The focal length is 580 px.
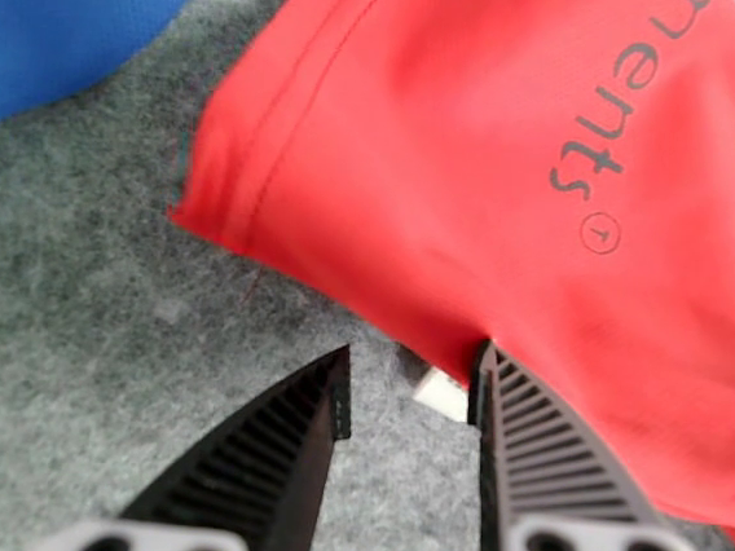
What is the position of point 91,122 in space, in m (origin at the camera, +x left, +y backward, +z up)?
(0.067, -0.144, 0.037)

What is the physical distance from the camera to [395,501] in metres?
0.14

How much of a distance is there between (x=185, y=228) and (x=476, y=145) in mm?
73

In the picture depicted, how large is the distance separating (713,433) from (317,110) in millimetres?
123

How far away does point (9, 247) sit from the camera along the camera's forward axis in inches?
5.37

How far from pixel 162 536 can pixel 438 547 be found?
0.289 feet

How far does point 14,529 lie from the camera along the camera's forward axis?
0.13 m

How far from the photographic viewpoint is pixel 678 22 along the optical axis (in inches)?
5.92

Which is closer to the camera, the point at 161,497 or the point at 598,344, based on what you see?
the point at 161,497

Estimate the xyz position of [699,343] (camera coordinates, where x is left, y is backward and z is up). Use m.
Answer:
(-0.084, -0.147, -0.017)

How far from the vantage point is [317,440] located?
10.7cm

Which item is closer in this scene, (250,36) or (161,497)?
(161,497)

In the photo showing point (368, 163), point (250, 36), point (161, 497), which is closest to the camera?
point (161, 497)

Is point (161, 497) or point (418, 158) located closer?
point (161, 497)

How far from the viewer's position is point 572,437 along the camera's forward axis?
94 mm

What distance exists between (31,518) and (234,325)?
6.0 cm

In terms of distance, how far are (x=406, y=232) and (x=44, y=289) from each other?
8.4 cm

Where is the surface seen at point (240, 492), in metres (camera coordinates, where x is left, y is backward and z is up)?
(0.019, -0.087, -0.032)

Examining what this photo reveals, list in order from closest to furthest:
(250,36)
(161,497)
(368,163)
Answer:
(161,497), (368,163), (250,36)

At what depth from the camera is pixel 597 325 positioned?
143 mm

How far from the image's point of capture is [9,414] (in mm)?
131

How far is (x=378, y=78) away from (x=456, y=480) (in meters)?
0.10

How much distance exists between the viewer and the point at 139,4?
0.14m
